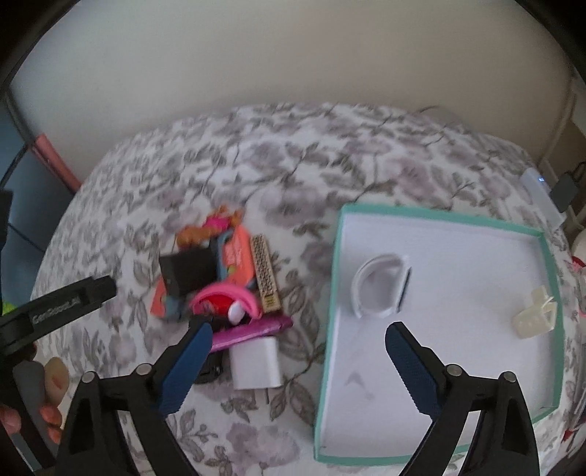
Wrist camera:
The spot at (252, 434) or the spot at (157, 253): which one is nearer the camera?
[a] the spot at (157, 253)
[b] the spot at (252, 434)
b
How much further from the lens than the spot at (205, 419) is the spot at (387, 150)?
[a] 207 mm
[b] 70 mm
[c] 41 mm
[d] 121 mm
d
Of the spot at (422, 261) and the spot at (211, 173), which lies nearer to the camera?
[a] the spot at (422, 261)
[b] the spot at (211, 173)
a
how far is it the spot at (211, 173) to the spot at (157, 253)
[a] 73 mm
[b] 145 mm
b
